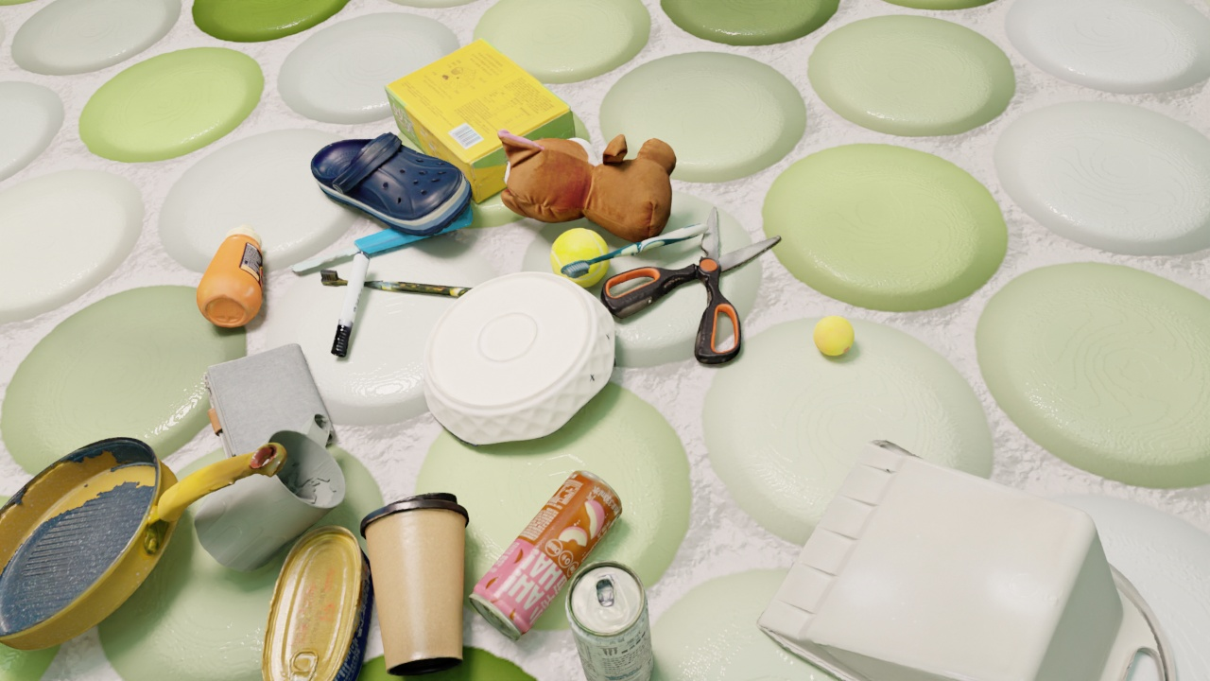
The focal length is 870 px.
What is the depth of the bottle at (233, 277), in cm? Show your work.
Edge pixels: (258, 236), (214, 325)
Physical size parallel to the image plane ≈ 11.2 cm
Apparent size = √((258 - 214)² + (325 - 236)²) = 99 px
Depth = focal length · physical size / apparent size = 870 · 11.2 / 99 = 98.4 cm
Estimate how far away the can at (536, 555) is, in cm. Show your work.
Edge pixels: (607, 483), (489, 622)
Physical size parallel to the image plane ≈ 15.7 cm
Apparent size = √((607 - 489)² + (622 - 483)²) = 182 px
Depth = focal length · physical size / apparent size = 870 · 15.7 / 182 = 75.0 cm
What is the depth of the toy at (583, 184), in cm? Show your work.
Edge pixels: (504, 178), (672, 193)
Physical size parallel to the image plane ≈ 18.8 cm
Apparent size = √((672 - 504)² + (193 - 178)²) = 169 px
Depth = focal length · physical size / apparent size = 870 · 18.8 / 169 = 96.8 cm
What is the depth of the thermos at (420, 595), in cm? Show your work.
Edge pixels: (408, 497), (442, 670)
Physical size parallel to the image plane ≈ 14.8 cm
Apparent size = √((442 - 408)² + (670 - 497)²) = 176 px
Depth = focal length · physical size / apparent size = 870 · 14.8 / 176 = 73.2 cm
